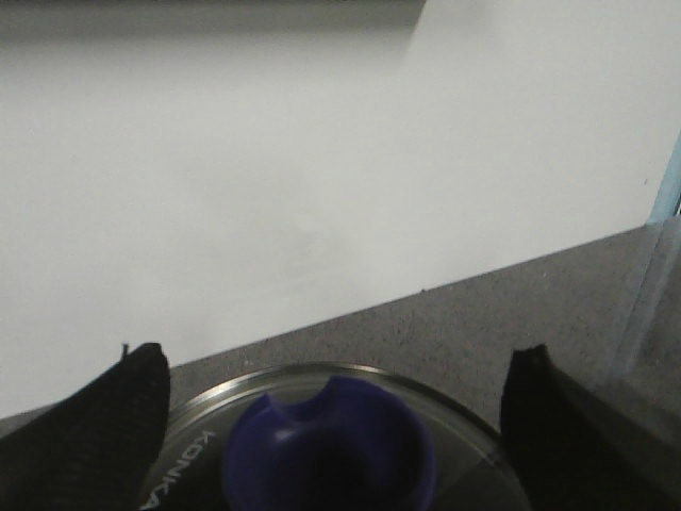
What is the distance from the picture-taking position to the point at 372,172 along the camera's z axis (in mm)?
452

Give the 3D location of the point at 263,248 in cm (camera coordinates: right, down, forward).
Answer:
(-6.5, 1.2, 43.5)

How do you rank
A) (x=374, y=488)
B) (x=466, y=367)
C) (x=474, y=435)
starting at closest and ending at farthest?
(x=374, y=488), (x=474, y=435), (x=466, y=367)

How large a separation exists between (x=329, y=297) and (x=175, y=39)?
0.258m

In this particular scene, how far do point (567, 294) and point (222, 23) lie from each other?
41.9 centimetres

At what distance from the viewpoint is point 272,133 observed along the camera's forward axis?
394 mm

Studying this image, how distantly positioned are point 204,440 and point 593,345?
0.394 meters

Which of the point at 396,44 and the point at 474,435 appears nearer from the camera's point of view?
the point at 474,435

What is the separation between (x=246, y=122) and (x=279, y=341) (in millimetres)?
197

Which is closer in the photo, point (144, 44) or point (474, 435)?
point (474, 435)

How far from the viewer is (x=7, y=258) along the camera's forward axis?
344 mm

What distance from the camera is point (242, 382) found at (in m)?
0.235

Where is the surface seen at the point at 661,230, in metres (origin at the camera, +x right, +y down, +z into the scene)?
(0.396, -0.005, 0.655)

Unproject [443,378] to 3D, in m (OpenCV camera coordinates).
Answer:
(0.085, 0.120, 0.438)

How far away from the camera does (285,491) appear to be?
15.1 centimetres

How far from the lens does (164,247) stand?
39.2 cm

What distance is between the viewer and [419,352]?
462 mm

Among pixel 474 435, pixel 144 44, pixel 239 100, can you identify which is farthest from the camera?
pixel 239 100

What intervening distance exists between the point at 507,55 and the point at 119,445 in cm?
46.4

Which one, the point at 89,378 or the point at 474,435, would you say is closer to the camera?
the point at 474,435

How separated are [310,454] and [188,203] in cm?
26.2

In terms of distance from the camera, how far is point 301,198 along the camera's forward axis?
0.430 meters

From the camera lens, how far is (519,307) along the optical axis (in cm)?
52.3
